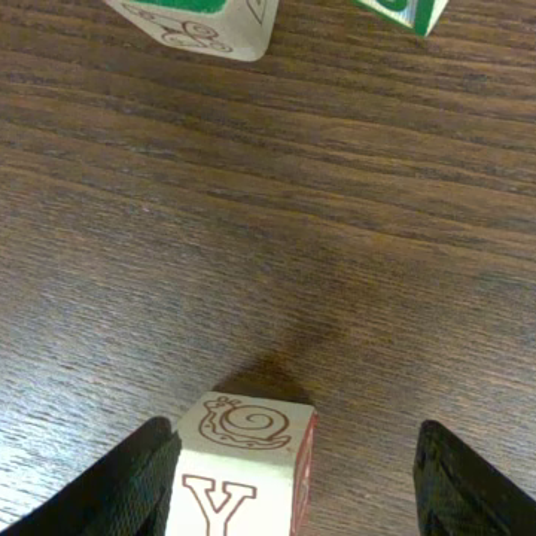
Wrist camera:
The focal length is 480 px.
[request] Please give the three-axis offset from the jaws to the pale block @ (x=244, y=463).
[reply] 1.0 centimeters left, 1.0 centimeters down, 0.4 centimeters forward
